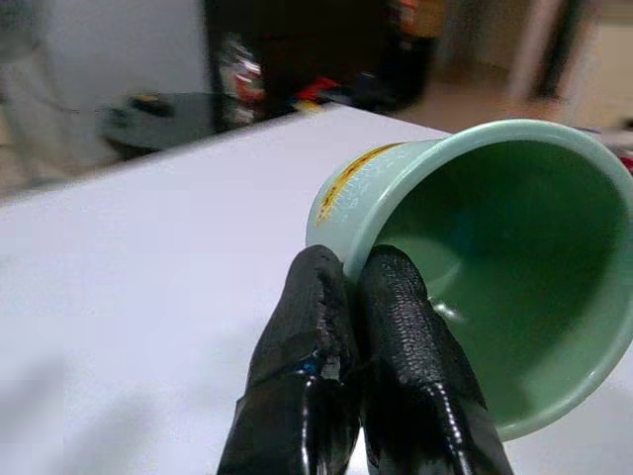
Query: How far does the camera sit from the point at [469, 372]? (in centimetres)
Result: About 6.1 centimeters
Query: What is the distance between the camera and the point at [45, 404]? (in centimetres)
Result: About 24.0 centimeters
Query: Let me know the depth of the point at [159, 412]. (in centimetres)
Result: About 23.7 centimeters
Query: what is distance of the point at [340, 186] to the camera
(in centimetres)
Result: About 11.7 centimeters
